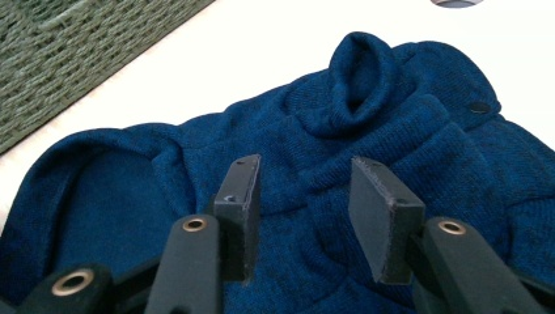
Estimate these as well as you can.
<question>Distance from camera: which is greater, the sweater at (367, 131) or the spot at (62, 173)?
a) the spot at (62, 173)
b) the sweater at (367, 131)</question>
<answer>a) the spot at (62, 173)</answer>
<question>Distance from camera: which is greater, the spot at (449, 177) or the spot at (364, 141)?
a) the spot at (364, 141)
b) the spot at (449, 177)</question>
<answer>a) the spot at (364, 141)</answer>
<question>Distance from camera: which is greater, the spot at (94, 123) or the spot at (143, 232)?
a) the spot at (143, 232)
b) the spot at (94, 123)</question>
<answer>b) the spot at (94, 123)</answer>
